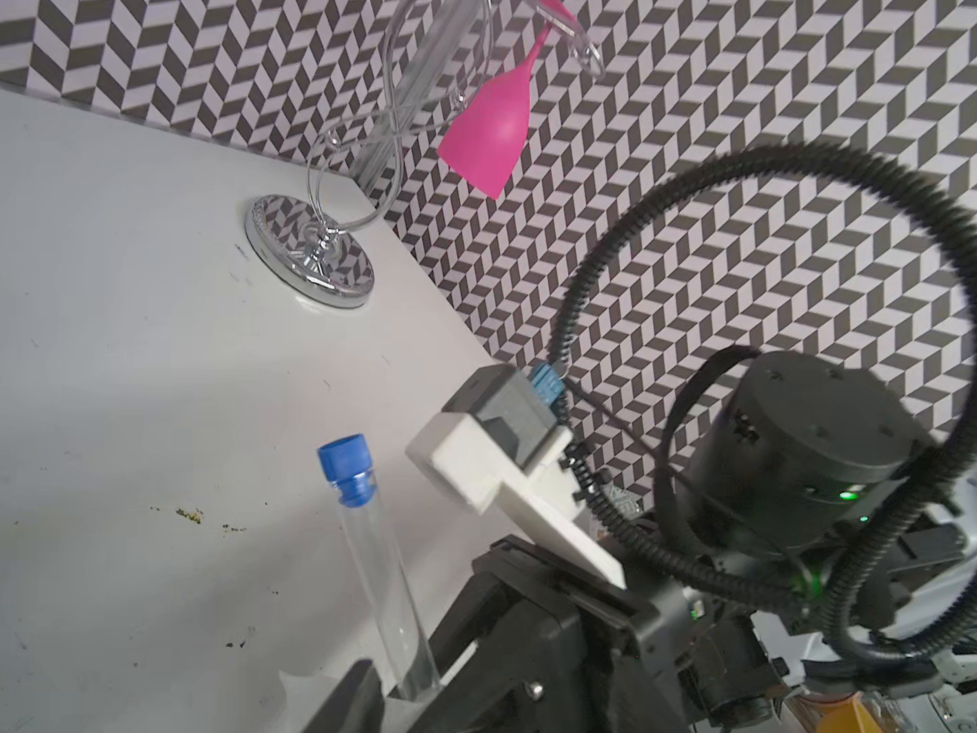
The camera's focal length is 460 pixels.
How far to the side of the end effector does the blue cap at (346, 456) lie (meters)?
Just about 0.041 meters left.
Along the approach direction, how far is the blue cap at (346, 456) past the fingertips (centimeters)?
Something like 6.4 centimeters.
